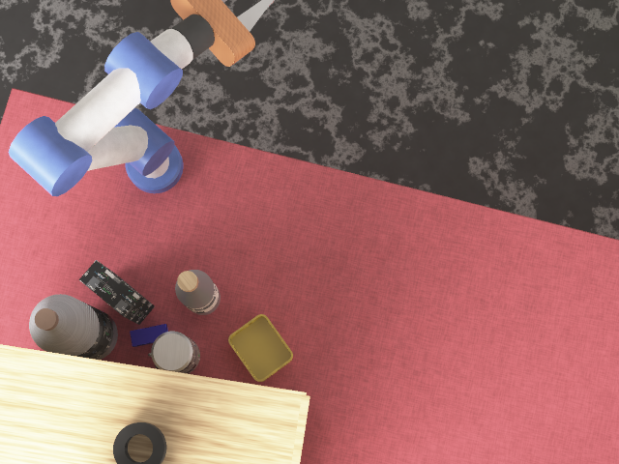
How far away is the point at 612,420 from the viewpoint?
1.686 meters

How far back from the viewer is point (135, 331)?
1694mm

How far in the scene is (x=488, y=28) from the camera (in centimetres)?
262.0

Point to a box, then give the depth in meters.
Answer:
[116, 293], 1.561 meters

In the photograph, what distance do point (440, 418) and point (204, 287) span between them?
46.4 cm

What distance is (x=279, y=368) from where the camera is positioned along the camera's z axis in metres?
1.673

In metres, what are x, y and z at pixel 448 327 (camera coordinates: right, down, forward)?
(0.237, 0.163, 1.712)

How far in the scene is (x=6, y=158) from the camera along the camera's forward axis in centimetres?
176.1

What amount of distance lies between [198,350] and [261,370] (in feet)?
0.366

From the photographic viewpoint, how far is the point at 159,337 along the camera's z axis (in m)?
1.587

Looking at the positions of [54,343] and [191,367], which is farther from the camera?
[191,367]

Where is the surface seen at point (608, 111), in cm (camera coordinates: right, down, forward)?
(77.1, -31.0, 258.1)

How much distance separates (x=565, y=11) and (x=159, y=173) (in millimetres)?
1395

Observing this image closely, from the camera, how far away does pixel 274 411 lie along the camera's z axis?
3.787ft

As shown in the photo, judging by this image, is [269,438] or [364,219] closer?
[269,438]

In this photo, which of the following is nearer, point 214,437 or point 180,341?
point 214,437

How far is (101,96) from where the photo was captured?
135.2 centimetres

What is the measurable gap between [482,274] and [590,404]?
28.3cm
